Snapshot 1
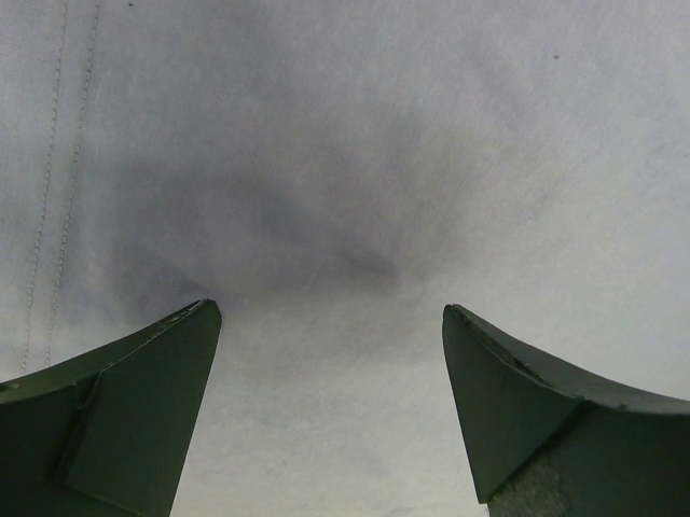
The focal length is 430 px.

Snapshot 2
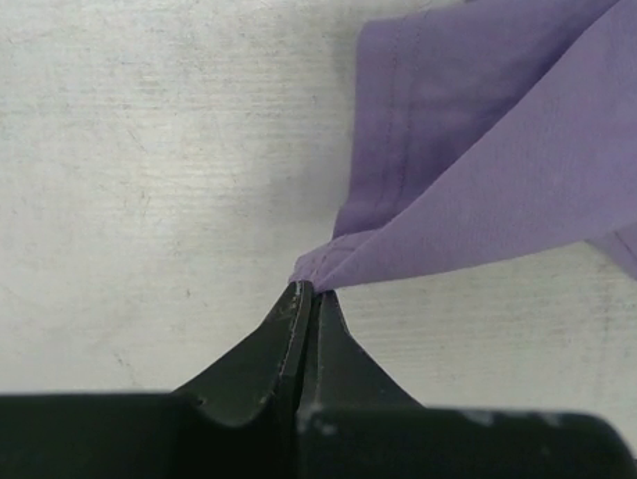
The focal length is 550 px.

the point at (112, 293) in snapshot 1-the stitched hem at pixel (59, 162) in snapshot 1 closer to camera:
The stitched hem at pixel (59, 162) in snapshot 1.
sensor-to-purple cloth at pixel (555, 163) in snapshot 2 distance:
6.9 in.
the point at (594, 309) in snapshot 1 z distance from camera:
8.2 in.
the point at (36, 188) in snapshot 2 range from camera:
8.3 in.
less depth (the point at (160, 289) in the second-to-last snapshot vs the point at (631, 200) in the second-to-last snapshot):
The point at (160, 289) in the second-to-last snapshot.
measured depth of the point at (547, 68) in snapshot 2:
6.9 in.
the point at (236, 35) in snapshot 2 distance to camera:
7.4 in.
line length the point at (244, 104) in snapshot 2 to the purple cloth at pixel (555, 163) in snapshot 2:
4.3 in.
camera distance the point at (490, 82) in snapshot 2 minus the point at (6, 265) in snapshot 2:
-1.7 in.
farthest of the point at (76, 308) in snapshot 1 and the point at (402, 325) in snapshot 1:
The point at (402, 325) in snapshot 1.
